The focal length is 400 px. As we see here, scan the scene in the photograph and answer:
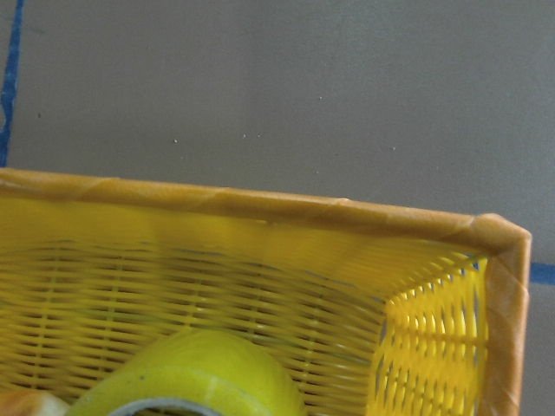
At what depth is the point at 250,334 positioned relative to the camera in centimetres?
20.4

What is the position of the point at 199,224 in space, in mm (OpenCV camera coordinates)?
(-32, 8, 165)

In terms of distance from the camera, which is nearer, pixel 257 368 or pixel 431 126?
pixel 257 368

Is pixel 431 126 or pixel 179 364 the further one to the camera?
pixel 431 126

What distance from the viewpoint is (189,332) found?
0.655ft

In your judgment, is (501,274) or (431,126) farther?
(431,126)

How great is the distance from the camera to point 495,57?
0.694 ft

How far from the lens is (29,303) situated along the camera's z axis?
214 millimetres

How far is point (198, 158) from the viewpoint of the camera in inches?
8.77

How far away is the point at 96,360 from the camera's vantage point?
0.209 m

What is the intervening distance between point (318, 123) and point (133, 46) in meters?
0.116

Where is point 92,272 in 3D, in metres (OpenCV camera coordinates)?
(-0.099, 0.035, 0.212)

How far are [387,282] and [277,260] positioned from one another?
0.053 m

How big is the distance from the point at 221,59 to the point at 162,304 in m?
0.138

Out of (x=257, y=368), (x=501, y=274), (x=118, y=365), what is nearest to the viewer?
(x=501, y=274)

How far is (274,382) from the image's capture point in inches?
6.98

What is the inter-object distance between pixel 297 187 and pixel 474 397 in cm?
12.3

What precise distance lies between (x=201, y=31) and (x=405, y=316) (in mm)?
187

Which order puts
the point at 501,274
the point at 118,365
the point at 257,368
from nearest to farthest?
the point at 501,274, the point at 257,368, the point at 118,365

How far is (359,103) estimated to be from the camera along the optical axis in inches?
8.53

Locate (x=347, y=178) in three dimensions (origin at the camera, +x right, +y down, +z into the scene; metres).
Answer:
(0.037, -0.015, 0.214)

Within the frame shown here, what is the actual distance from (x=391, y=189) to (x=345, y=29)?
0.300 ft

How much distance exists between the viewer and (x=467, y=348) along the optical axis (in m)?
0.152
